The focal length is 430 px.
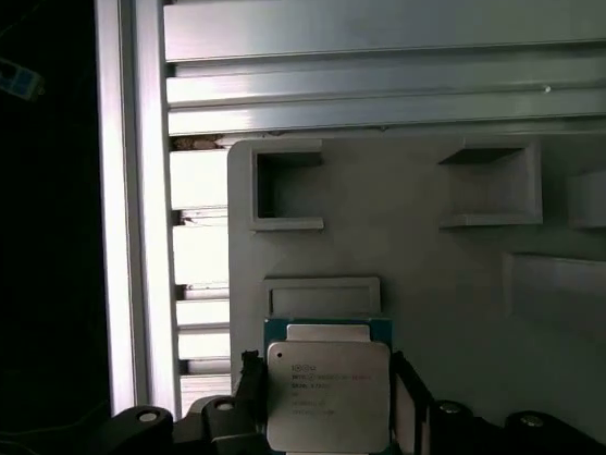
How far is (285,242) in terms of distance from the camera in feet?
0.72

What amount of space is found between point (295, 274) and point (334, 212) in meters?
0.04

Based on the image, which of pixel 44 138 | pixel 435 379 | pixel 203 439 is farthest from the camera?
pixel 44 138

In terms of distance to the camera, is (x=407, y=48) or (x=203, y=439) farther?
(x=407, y=48)

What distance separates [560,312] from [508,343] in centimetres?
5.2

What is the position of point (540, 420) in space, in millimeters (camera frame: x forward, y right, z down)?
(104, 57, 47)

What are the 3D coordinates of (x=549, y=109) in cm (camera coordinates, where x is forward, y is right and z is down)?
(22.8, 13.1, -6.3)

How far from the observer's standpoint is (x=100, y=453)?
8.6 cm

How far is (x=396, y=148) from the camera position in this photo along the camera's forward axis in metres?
0.22

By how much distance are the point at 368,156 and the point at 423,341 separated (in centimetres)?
9.8

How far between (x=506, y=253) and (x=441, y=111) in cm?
8.1

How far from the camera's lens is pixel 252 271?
8.71 inches

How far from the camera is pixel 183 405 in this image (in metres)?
0.23

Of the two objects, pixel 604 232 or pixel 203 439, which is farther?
pixel 604 232

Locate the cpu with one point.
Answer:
(329, 395)

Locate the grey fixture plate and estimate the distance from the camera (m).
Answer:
[442,271], 0.220 m

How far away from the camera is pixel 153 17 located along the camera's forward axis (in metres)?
0.23

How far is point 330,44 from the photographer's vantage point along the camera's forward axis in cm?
22.8

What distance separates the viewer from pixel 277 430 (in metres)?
0.15
